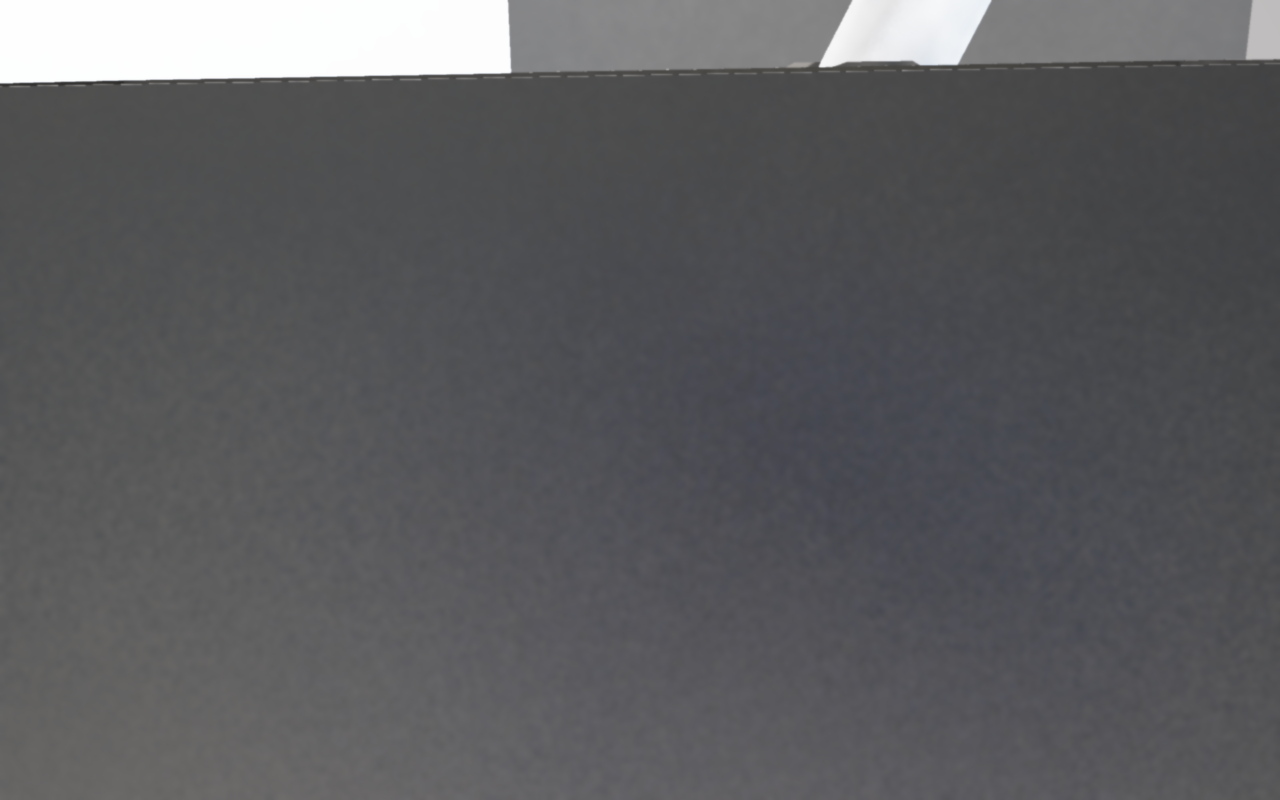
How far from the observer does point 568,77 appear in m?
0.14

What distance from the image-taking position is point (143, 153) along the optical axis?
145 millimetres

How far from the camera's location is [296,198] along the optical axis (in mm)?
145

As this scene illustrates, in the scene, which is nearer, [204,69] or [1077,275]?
[1077,275]

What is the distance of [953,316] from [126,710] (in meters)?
0.12

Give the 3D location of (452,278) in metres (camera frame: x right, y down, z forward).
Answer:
(-0.023, -0.015, 0.145)

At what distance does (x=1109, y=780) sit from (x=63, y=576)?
141mm

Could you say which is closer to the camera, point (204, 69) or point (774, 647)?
point (774, 647)

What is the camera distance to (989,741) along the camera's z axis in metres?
0.15

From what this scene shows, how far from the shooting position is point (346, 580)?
15.8 centimetres

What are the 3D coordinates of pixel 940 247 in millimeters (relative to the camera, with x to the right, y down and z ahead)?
(35, -18, 139)

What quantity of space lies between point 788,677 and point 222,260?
8.9cm

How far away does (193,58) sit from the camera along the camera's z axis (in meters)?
2.24

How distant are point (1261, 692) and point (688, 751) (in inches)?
2.86

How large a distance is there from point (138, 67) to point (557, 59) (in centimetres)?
157.2

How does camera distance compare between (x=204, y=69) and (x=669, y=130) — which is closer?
(x=669, y=130)

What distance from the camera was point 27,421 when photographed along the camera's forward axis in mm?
156

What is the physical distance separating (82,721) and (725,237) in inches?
4.41

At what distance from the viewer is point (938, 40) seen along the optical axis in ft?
1.96

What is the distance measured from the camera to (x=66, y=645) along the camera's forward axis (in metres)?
0.16

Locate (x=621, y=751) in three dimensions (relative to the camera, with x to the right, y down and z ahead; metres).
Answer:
(-0.002, 0.047, 0.161)
